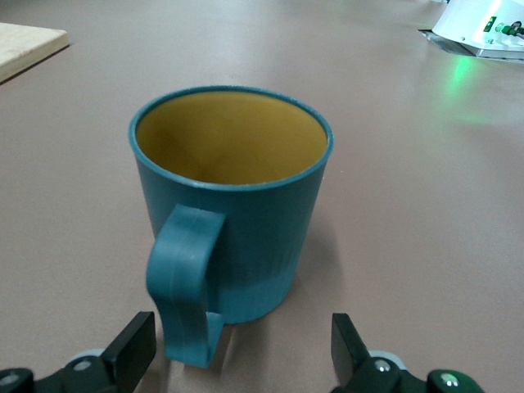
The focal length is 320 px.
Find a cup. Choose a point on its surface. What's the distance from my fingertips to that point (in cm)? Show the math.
Where the fingertips would meet: pixel (244, 320), depth ≈ 16.4 cm
Cup: pixel (232, 157), depth ≈ 17.2 cm
Forward = object depth - fingertip depth = 17.2 - 16.4 = 0.8 cm
Right of the fingertips ≈ -0.7 cm
Down from the fingertips ≈ -8.5 cm
Distance = sqrt(forward^2 + right^2 + down^2) = sqrt(0.8^2 + (-0.7)^2 + (-8.5)^2) = 8.6 cm
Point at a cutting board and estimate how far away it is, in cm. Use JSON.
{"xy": [26, 45], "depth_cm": 38.7}
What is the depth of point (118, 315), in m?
0.160
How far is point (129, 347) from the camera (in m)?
0.123
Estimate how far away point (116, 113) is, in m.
0.317
